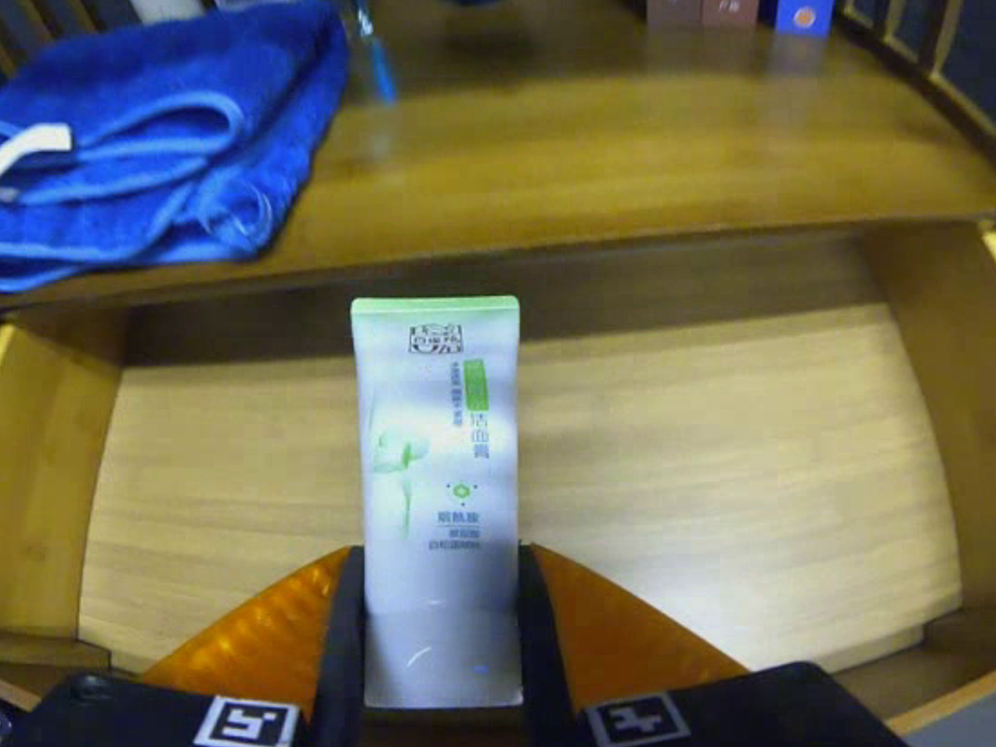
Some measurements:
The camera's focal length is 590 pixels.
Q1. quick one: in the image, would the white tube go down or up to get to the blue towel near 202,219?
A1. up

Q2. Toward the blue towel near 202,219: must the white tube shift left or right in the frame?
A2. left

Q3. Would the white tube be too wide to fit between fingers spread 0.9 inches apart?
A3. yes

